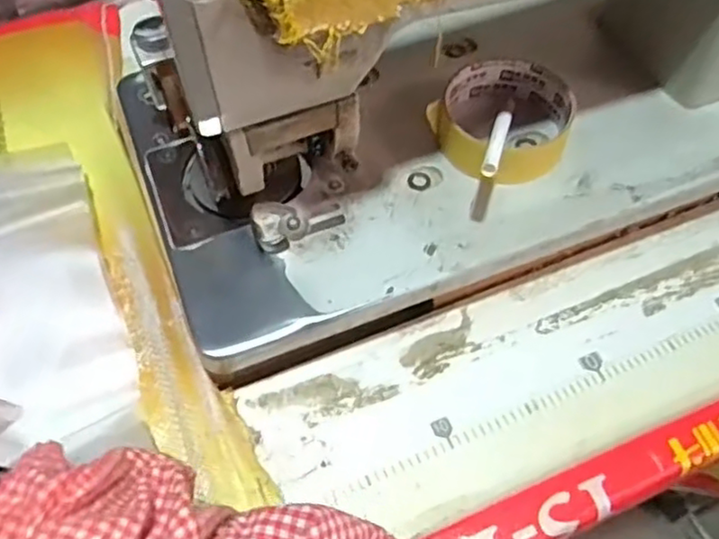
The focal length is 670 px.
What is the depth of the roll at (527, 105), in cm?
42.2
